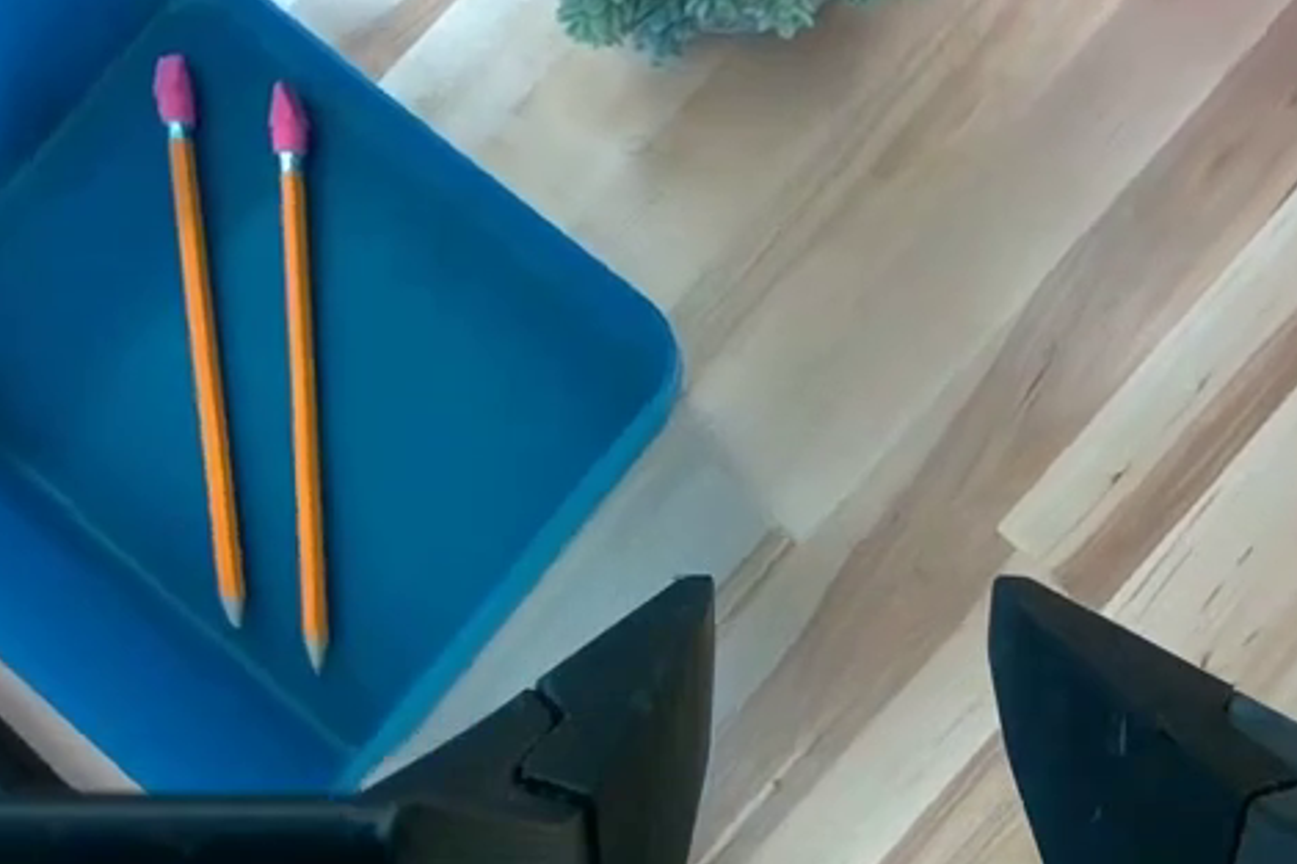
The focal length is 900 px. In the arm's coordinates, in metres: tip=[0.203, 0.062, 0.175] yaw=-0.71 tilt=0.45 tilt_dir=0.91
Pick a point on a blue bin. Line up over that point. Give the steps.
Blue bin: at (495, 362)
Where the gripper would land: (834, 579)
Gap right in the image ≈ -0.117 m
Gap up in the image ≈ 0.075 m
Image right, in the arm's axes = (cos(yaw), sin(yaw)) = (cos(-0.71), sin(-0.71)) = (0.758, -0.652)
Image up, in the arm's axes = (-sin(yaw), cos(yaw)) = (0.652, 0.758)
Move = gap right · image right + gap up · image up = -0.117 · (0.758, -0.652) + 0.075 · (0.652, 0.758) = (-0.040, 0.133) m
New position = tip + move = (0.203, 0.062) + (-0.040, 0.133) = (0.163, 0.195) m
Length of the move = √((-0.040)² + 0.133²) = 0.139 m
Lined up to begin with (within 0.02 m)? 0.139 ≥ 0.02, so no
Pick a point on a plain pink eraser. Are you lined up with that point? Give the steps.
Plain pink eraser: at (177, 109)
Where the gripper would land: (834, 579)
Gap right in the image ≈ -0.229 m
Gap up in the image ≈ 0.164 m
Image right, in the arm's axes = (cos(yaw), sin(yaw)) = (cos(-0.71), sin(-0.71)) = (0.758, -0.652)
Image up, in the arm's axes = (-sin(yaw), cos(yaw)) = (0.652, 0.758)
Move = gap right · image right + gap up · image up = -0.229 · (0.758, -0.652) + 0.164 · (0.652, 0.758) = (-0.067, 0.274) m
New position = tip + move = (0.203, 0.062) + (-0.067, 0.274) = (0.136, 0.336) m
Length of the move = √((-0.067)² + 0.274²) = 0.282 m
Lined up (within 0.02 m)? 0.282 ≥ 0.02, so no
